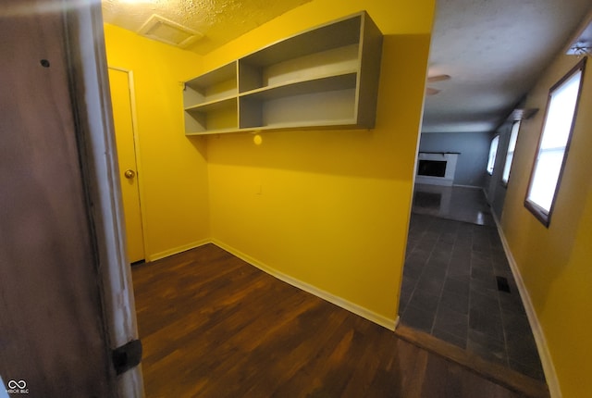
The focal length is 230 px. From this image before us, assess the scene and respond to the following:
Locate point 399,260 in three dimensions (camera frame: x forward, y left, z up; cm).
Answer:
(166, -73, -44)

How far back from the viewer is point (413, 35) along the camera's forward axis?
4.66 feet

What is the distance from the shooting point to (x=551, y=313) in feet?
5.12

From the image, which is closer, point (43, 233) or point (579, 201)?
point (43, 233)

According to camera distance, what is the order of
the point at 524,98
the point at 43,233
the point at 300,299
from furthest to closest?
the point at 524,98 > the point at 300,299 > the point at 43,233

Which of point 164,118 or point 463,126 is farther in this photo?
point 463,126

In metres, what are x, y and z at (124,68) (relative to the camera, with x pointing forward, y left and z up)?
(2.33, 1.72, 1.31)

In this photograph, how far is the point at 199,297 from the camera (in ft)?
6.85

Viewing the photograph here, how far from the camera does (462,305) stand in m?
2.09

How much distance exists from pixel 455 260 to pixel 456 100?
3.33 m

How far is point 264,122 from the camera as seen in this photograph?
2.26 meters

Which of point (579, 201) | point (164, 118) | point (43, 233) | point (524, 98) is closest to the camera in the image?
point (43, 233)

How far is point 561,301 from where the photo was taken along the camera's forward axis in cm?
145

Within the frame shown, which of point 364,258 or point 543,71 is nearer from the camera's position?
point 364,258

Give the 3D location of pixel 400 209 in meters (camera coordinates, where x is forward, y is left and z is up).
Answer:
(1.61, -0.72, -0.07)

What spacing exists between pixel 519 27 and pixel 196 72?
3215 millimetres

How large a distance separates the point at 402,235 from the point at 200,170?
2.53 meters

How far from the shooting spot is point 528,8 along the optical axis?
5.61 feet

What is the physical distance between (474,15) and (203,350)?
126 inches

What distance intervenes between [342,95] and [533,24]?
1.74 meters

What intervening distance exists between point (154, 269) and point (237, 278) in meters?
0.95

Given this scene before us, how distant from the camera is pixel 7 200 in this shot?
29 cm

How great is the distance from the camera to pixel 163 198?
277cm
